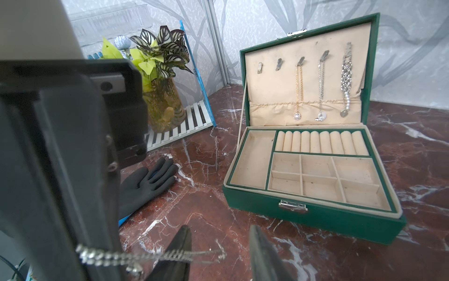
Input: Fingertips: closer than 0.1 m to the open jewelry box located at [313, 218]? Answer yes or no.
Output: No.
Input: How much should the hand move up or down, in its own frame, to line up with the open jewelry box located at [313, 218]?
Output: Down 0.111 m.
